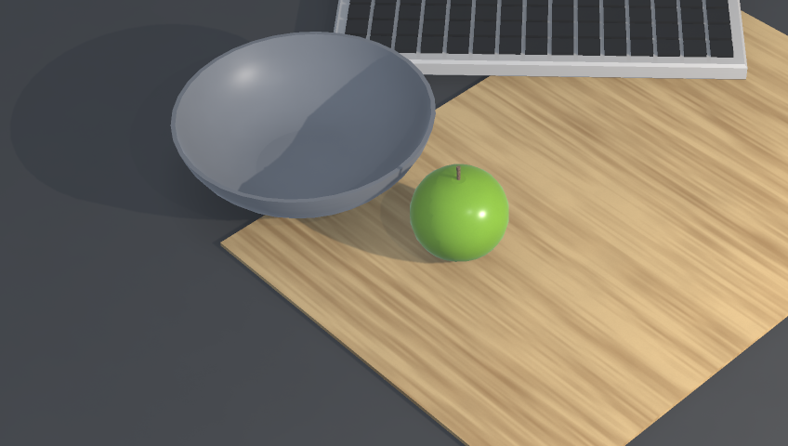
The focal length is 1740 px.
Can you tell how far the bowl at pixel column 303, row 123 is from the camera? (Unit: cm) No need to be exact. Don't use digits.
Answer: One hundred twenty-three centimetres
Find which of the spot at pixel column 525, row 39 and the spot at pixel column 482, row 183 lies farther from the camera.
Answer: The spot at pixel column 525, row 39
What's the depth to the spot at pixel column 492, row 235? (Unit: cm) No need to be exact. Don't use digits.
Answer: One hundred ten centimetres
Give the 3D distance separating the spot at pixel column 525, row 39 and the spot at pixel column 356, row 76. (Unit: cm) No need to be exact. Don't use digits.
Answer: Thirteen centimetres
